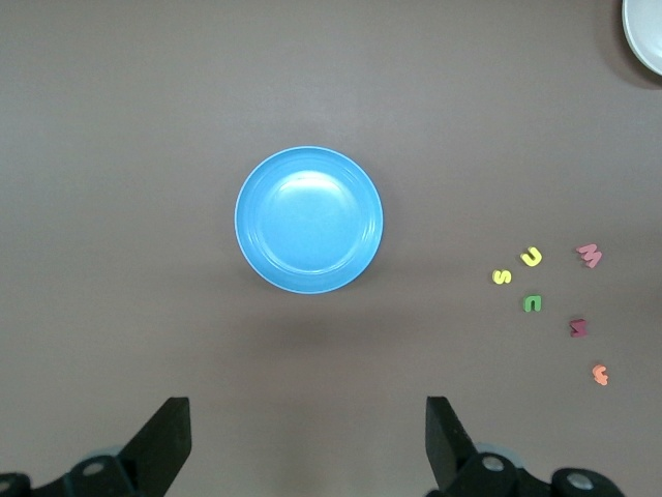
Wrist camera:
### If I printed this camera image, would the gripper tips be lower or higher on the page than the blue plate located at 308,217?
Lower

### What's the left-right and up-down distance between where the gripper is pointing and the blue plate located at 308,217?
Left by 26 millimetres, then up by 76 millimetres

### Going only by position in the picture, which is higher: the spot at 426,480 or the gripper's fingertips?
The gripper's fingertips

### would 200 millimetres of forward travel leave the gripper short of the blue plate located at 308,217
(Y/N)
Y

